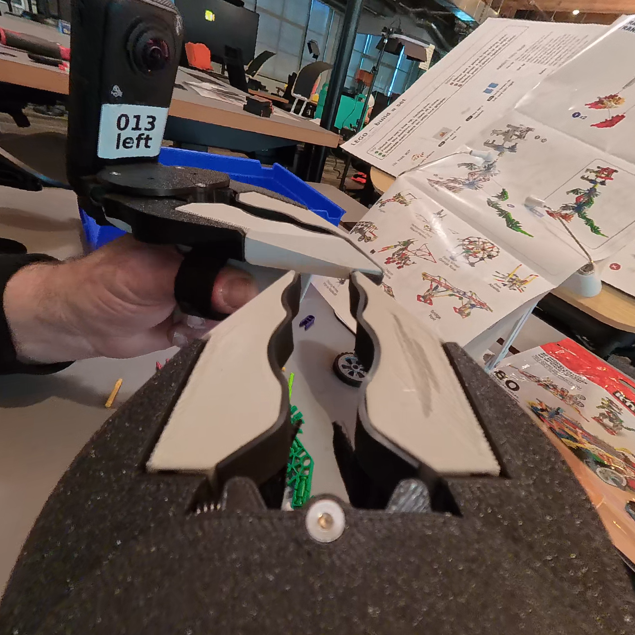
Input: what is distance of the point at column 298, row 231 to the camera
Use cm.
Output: 15.6 centimetres
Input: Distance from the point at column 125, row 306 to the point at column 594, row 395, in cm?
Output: 52.3 centimetres
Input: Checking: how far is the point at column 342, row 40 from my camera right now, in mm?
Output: 995 millimetres
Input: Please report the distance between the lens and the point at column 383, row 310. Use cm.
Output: 10.7 centimetres
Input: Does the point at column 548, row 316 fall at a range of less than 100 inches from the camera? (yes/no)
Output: yes
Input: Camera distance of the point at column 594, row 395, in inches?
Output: 16.2 inches
